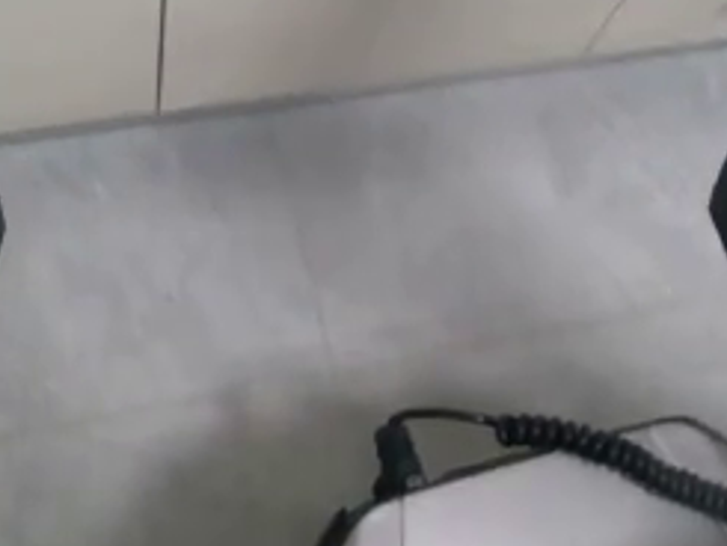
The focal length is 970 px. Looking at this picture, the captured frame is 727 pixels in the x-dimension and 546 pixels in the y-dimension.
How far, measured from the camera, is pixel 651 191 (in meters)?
1.033

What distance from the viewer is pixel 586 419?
91.5 cm

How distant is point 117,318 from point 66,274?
0.062m

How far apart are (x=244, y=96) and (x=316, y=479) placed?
335mm

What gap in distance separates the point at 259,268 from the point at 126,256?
0.405ft

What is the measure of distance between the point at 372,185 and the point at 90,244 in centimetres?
28.0

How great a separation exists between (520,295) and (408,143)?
18.9cm

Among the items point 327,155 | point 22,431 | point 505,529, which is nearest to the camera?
point 505,529

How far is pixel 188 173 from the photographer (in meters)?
0.919

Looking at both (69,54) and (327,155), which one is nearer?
(69,54)

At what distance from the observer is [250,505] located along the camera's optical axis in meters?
0.820

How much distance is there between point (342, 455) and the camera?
2.803 feet

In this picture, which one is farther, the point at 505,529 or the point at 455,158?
the point at 455,158

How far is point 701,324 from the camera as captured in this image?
0.984 metres

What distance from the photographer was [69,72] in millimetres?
711

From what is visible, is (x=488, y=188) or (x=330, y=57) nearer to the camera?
(x=330, y=57)

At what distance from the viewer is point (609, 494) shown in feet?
2.088

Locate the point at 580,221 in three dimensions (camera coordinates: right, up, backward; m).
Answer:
(0.218, 0.053, -1.001)

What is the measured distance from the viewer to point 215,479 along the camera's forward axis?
2.696 ft

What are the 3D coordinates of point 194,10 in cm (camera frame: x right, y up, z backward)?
(-12.2, 18.9, -68.2)

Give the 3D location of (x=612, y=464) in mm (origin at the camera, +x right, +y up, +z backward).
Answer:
(158, -122, -638)

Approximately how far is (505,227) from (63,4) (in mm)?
506

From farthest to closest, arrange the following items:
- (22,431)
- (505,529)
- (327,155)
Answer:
1. (327,155)
2. (22,431)
3. (505,529)
